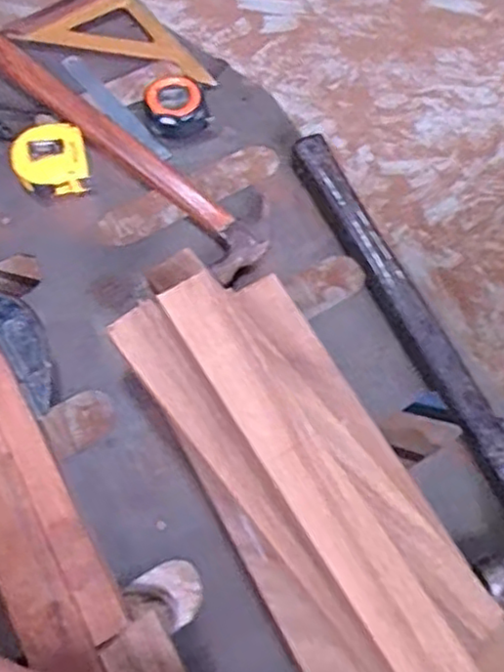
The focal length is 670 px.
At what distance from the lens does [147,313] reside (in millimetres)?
508

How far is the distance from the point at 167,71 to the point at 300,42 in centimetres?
125.3

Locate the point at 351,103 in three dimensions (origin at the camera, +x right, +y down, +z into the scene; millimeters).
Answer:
(262, -615, 1686)

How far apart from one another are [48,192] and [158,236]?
0.376 ft

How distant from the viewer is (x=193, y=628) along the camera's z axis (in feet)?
1.669

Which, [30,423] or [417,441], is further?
[417,441]

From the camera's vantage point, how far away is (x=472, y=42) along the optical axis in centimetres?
172.0

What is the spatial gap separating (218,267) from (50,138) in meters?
0.211

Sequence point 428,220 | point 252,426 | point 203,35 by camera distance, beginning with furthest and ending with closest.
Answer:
1. point 203,35
2. point 428,220
3. point 252,426

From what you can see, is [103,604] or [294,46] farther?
[294,46]

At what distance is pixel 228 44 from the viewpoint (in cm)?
174.7

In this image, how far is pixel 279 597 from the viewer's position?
1.564ft

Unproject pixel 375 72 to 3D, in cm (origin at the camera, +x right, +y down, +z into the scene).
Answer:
(33.3, -71.0, 171.0)

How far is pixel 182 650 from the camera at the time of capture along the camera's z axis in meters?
0.504

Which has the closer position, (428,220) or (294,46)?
(428,220)

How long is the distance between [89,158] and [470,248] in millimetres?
1108

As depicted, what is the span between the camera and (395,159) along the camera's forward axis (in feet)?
5.328

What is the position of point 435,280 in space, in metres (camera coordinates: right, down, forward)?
(0.414, -0.127, 1.492)

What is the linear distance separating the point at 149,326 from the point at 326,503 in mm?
180

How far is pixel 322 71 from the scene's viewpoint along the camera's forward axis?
172.1cm

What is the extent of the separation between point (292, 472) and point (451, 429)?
179 mm

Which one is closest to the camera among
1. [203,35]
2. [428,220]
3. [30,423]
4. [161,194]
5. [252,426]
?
[252,426]

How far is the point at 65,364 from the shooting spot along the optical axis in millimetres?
577
